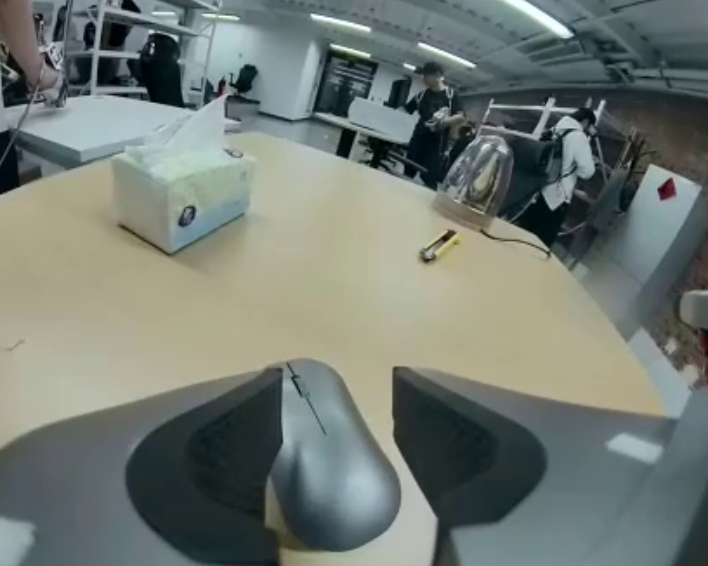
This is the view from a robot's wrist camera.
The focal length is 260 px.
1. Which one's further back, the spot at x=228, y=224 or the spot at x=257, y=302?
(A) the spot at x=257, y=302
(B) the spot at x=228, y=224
(B) the spot at x=228, y=224
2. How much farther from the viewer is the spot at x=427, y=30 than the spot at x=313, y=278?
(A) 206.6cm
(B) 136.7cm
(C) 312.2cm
(C) 312.2cm
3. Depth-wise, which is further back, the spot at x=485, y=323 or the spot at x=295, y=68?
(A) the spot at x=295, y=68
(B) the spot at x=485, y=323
(A) the spot at x=295, y=68
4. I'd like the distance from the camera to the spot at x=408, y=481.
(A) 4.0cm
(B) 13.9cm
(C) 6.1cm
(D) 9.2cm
(B) 13.9cm
